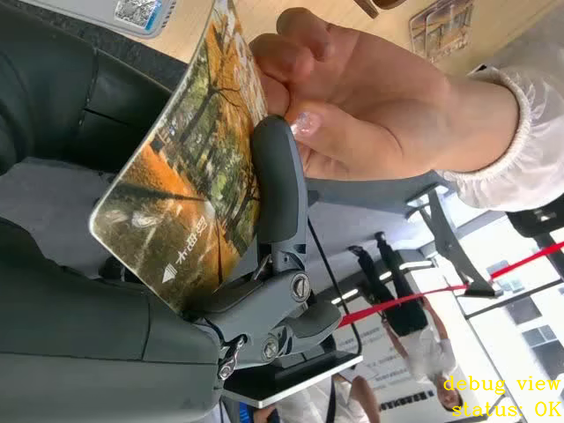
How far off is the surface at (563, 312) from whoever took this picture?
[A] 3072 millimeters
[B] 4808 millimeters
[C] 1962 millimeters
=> B
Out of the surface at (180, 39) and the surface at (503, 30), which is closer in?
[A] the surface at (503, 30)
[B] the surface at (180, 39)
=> B
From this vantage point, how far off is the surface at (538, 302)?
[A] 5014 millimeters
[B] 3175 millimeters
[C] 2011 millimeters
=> A
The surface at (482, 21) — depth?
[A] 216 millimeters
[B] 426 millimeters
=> B
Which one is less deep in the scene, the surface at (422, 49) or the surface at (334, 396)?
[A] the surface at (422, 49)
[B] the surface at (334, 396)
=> A
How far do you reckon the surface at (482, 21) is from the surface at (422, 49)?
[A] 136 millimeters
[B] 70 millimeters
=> B
